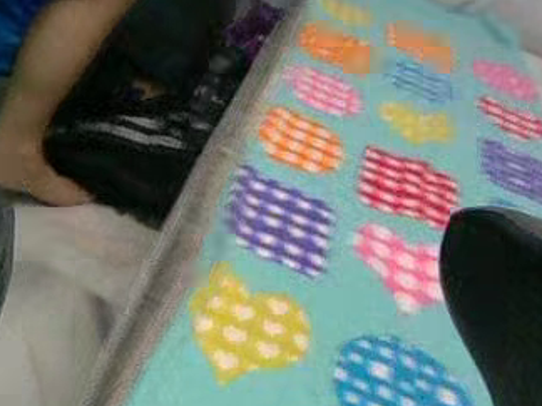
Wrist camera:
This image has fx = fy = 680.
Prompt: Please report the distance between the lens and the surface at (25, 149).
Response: about 109.4 cm

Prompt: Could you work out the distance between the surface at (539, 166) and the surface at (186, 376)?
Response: about 73.7 cm

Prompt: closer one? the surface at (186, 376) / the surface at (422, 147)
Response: the surface at (186, 376)

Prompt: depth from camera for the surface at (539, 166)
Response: about 106.7 cm

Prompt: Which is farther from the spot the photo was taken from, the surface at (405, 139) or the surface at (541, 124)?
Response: the surface at (541, 124)

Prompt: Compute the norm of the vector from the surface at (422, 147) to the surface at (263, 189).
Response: about 31.1 cm

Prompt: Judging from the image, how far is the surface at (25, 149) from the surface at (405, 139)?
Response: about 60.4 cm

